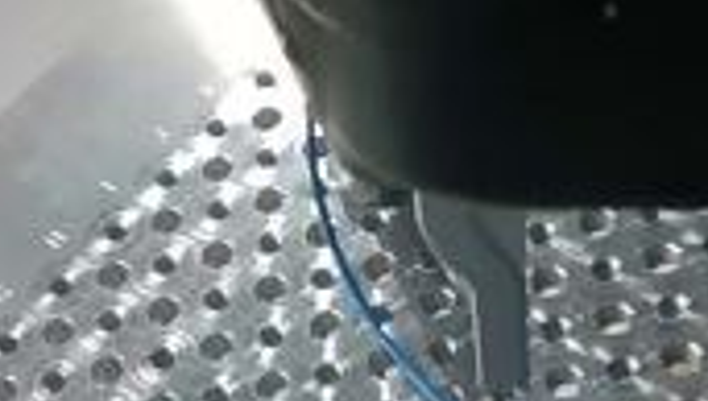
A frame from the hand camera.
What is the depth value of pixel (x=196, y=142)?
36.3 centimeters
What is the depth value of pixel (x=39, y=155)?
37.7 centimeters
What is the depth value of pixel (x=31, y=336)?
34.1 centimeters
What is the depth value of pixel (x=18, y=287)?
35.2 centimeters
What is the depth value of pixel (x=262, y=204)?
34.4 centimeters
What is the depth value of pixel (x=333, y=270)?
32.5 centimeters
